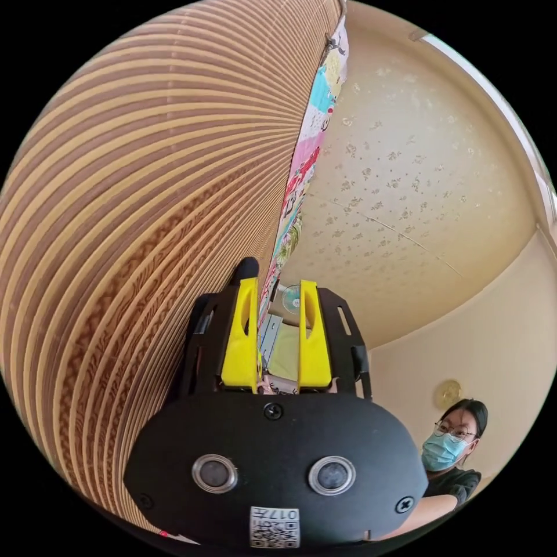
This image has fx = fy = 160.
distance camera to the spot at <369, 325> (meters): 2.35
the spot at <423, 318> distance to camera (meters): 1.88
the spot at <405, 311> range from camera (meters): 1.87
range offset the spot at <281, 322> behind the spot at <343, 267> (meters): 1.14
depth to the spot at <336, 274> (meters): 1.69
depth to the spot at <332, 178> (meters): 0.96
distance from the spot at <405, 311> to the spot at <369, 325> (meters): 0.64
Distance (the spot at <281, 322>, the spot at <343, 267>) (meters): 1.54
